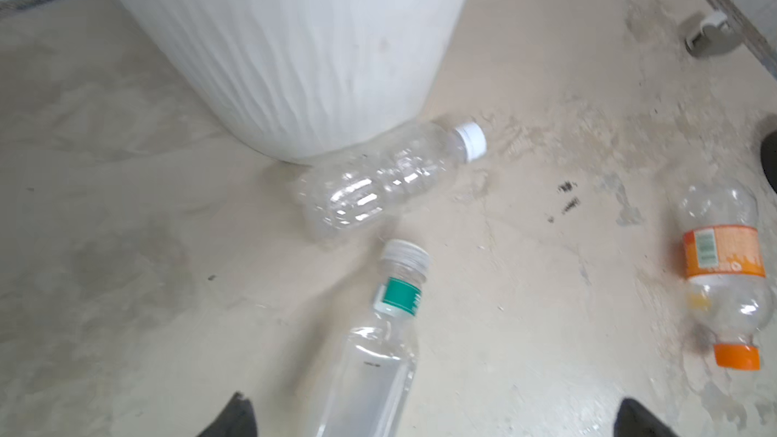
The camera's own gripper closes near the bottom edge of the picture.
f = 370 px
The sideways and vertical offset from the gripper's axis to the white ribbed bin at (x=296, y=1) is 56 mm to the left and 89 mm up.
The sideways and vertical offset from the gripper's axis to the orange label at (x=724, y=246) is 257 mm to the right and 88 mm down.
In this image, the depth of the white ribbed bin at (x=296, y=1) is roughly 154 mm.
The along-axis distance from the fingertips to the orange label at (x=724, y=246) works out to 209 mm.
